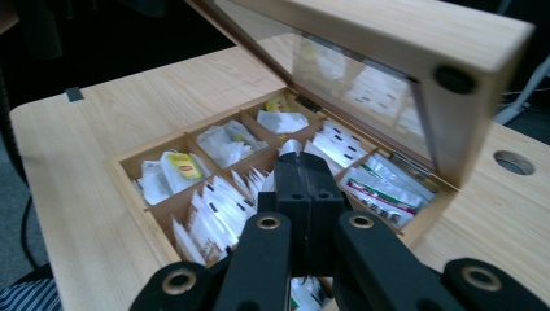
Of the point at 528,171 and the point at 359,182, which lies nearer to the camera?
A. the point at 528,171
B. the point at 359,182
B
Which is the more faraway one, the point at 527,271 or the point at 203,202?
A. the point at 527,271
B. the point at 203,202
A
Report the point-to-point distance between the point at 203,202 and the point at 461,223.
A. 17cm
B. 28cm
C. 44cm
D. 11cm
B
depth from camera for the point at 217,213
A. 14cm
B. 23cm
B
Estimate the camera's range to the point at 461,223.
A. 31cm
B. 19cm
A
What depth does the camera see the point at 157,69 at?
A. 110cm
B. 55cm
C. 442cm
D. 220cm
B
